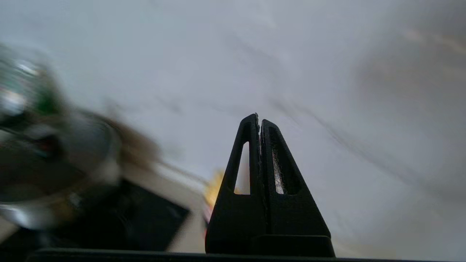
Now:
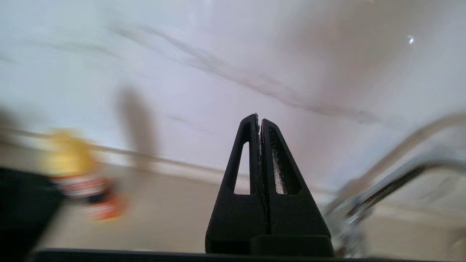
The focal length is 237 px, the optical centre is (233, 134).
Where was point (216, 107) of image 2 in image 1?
[334, 167]
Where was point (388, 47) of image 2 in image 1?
out of view
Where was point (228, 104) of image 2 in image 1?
[346, 166]
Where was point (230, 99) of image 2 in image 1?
[350, 163]
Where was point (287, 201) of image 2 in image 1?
on the gripper
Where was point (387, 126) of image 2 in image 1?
out of view
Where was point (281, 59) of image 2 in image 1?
[412, 138]
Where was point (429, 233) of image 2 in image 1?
out of view
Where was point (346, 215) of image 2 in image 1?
out of view
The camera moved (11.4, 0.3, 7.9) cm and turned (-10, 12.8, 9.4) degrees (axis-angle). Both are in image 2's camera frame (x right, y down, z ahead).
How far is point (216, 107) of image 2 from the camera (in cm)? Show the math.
In image 1: (334, 167)
Lens distortion: small
Without the rotation = (334, 167) rotated by (10, -12.8, -9.4) degrees = (276, 113)
Parallax in x = 276 − 216 = 60 px
Pixels from centre = 276 − 233 = 43 px
Depth = (focal length × move right − pixels from centre × move ahead) ÷ parallax = (237 × 11.4 − 43 × 7.9) ÷ 60 = (2701.8 − 339.7) ÷ 60 = 2362.1 ÷ 60 = 39.4 cm
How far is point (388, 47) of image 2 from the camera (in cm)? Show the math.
In image 1: out of view, so can't triangulate
Depth ≈ 28.5 cm
